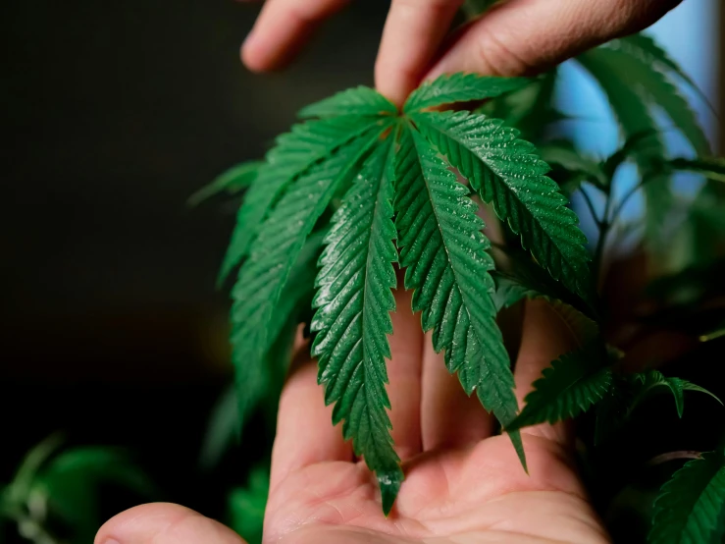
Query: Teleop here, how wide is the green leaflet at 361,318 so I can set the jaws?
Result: 19 mm
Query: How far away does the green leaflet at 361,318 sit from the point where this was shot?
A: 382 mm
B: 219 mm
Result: B: 219 mm
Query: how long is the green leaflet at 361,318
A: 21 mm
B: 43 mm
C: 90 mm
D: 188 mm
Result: C: 90 mm
